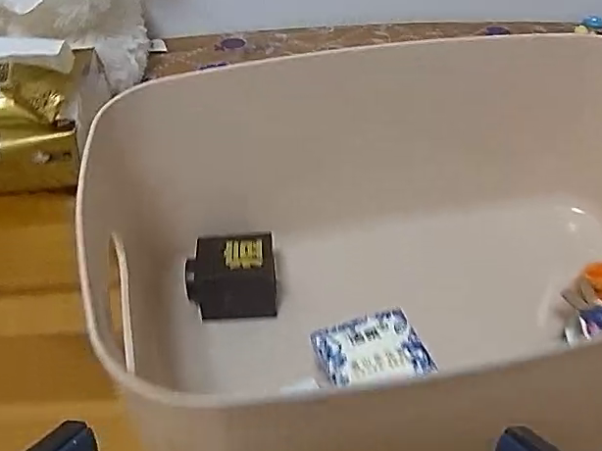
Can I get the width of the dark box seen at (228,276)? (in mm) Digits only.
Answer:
46
